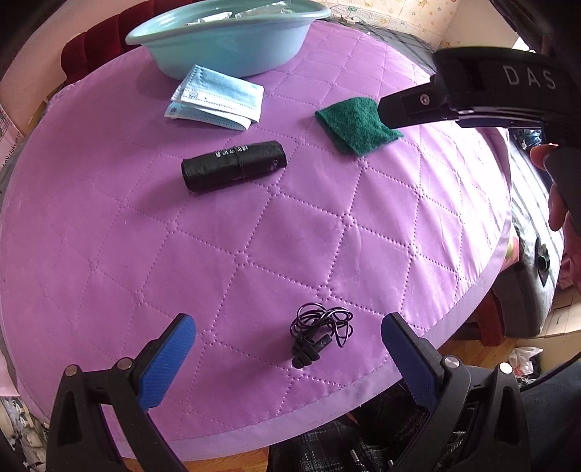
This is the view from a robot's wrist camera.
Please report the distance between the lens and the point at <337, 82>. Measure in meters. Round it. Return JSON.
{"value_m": 0.22}
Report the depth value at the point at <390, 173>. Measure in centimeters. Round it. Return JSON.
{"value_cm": 18}
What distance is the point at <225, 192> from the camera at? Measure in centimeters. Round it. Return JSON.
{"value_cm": 16}
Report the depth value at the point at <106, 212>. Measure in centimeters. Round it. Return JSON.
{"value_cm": 15}
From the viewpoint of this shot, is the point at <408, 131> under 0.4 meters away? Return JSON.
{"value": true}
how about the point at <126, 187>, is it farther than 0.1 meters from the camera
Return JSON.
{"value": true}
